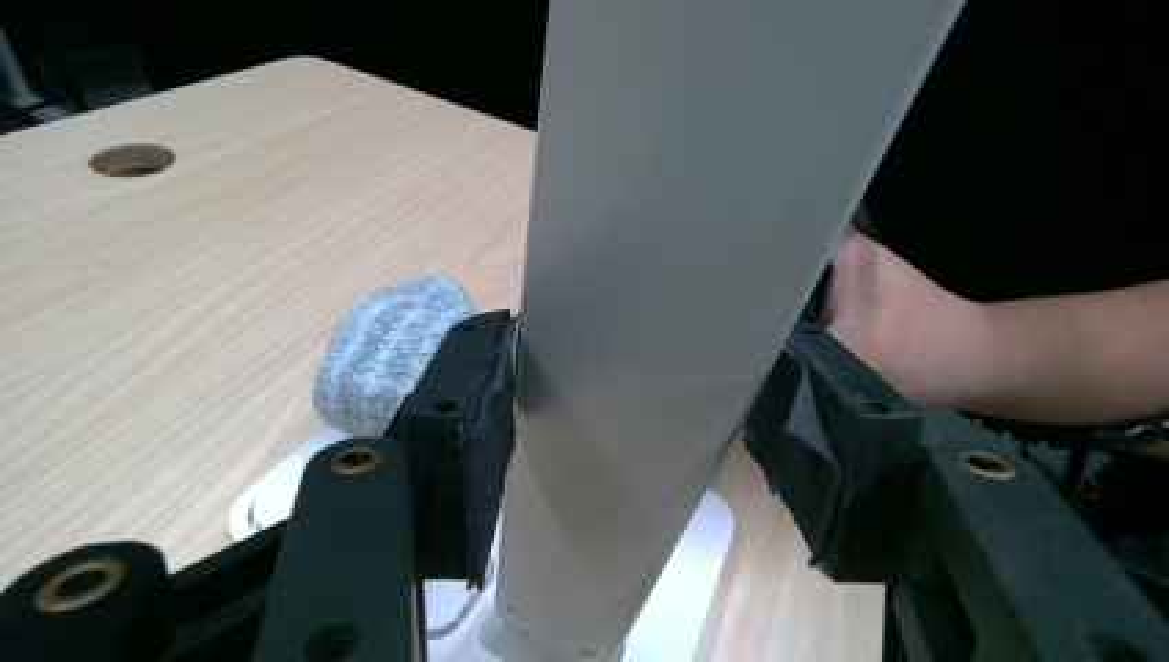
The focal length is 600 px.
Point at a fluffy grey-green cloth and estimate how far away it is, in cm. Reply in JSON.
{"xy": [384, 343], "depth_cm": 23.2}
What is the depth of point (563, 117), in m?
0.07
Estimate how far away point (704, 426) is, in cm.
9.2
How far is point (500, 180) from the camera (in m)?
0.46
